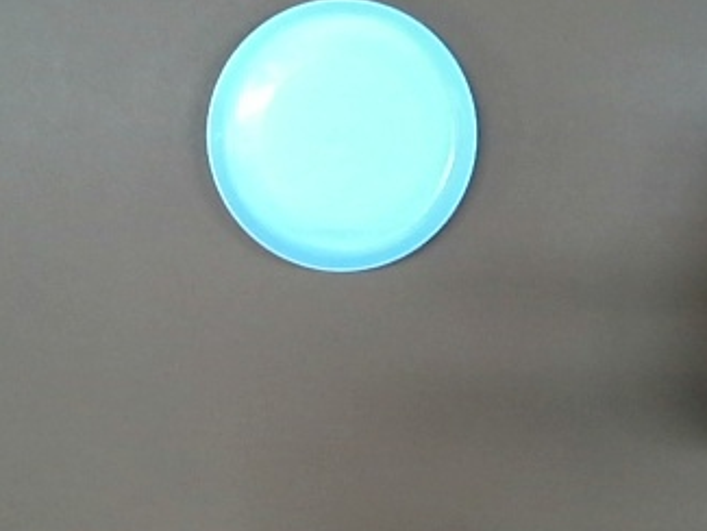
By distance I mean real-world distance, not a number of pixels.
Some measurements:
Q: For the log: distance between the spot at (172, 127) and the spot at (349, 251)? Tell me briefly.
A: Somewhere around 15.2 cm.
Q: What's the range from the camera to the spot at (362, 331)? Tell me briefly.
A: Its depth is about 61.6 cm.
Q: Tell me the distance from the viewpoint to the spot at (551, 11). Tell me briefly.
A: Somewhere near 59.0 cm.
Q: Please tell me the depth of the spot at (349, 251) as seen from the camera. Tell me briefly.
A: Looks like 60.0 cm.
Q: What is the depth value of the spot at (331, 290)? Tell me briefly.
A: I'd estimate 61.2 cm.
Q: Can you tell how far the spot at (377, 223) is from the camera? Tell me briefly.
A: I'd say 60.1 cm.
Q: Can you tell how far the spot at (551, 275) is from the camera? Tell me briefly.
A: Close to 61.3 cm.
Q: Work out how far the spot at (172, 127) is from the camera's viewpoint. Tell me briefly.
A: 59.6 cm.
